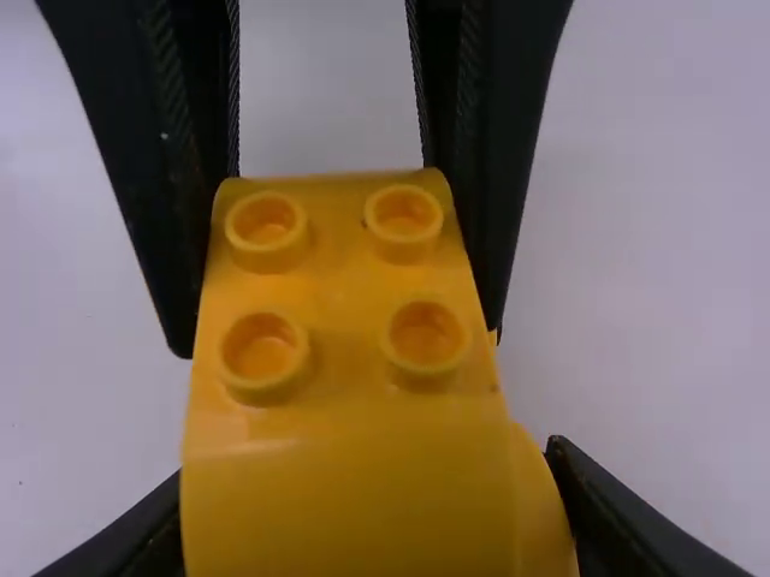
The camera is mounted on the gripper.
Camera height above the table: 11.0 cm
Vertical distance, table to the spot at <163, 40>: 8.1 cm
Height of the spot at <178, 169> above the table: 7.3 cm
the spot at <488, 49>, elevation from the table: 8.0 cm
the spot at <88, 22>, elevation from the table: 8.4 cm
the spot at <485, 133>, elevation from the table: 7.3 cm
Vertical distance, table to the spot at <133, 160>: 7.5 cm
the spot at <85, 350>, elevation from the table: 0.0 cm
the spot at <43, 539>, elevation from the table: 0.0 cm
